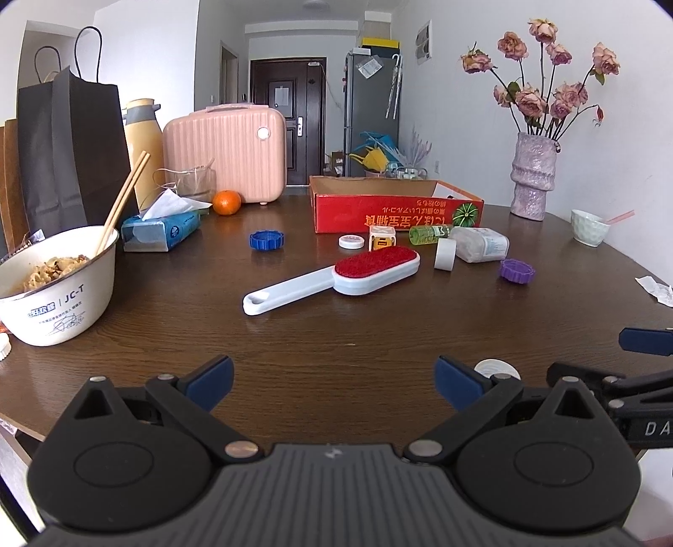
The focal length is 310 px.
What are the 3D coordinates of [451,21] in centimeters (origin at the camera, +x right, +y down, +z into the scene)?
(75.3, -168.6, 142.0)

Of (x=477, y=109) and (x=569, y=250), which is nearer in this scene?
(x=569, y=250)

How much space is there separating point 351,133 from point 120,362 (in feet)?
10.575

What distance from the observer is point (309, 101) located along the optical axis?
168.42 inches

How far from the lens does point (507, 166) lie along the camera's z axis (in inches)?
46.67

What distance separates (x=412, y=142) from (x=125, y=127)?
2442 mm

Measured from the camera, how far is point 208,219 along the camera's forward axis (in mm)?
638

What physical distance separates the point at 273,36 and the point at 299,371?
518.5 cm

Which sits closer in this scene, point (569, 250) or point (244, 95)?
point (569, 250)

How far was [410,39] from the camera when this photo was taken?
7.383ft

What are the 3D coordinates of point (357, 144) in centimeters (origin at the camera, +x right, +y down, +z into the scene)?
(22.6, -140.0, 301.3)

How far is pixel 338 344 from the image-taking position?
0.932 ft

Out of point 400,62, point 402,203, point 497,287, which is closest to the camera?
point 497,287

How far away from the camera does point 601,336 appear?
280 millimetres

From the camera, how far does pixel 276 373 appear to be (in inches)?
9.73

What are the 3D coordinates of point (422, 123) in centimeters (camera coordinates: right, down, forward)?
(70.5, -128.1, 226.3)

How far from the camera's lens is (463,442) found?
0.200 feet

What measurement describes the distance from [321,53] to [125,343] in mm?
5047

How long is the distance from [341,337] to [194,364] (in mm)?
137

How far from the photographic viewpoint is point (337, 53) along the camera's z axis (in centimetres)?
388.2

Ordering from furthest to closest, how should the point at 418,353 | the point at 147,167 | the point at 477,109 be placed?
the point at 477,109
the point at 147,167
the point at 418,353

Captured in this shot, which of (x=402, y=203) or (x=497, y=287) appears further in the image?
(x=402, y=203)

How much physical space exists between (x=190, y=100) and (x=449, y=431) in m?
3.126
